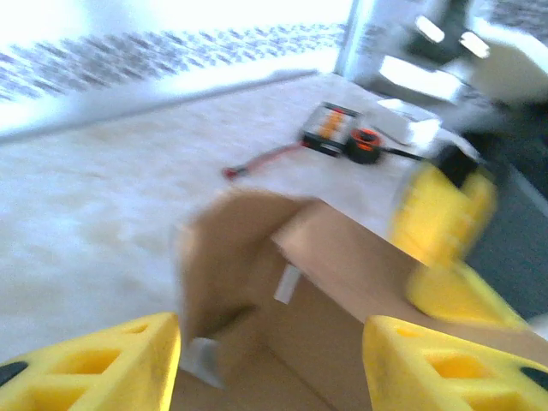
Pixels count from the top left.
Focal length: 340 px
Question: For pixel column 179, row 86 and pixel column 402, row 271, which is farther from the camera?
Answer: It's pixel column 179, row 86.

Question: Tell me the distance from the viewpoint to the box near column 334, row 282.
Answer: 161 mm.

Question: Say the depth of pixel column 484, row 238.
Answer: Roughly 121 mm from the viewpoint.

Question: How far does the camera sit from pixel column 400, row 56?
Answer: Somewhere near 138 mm.

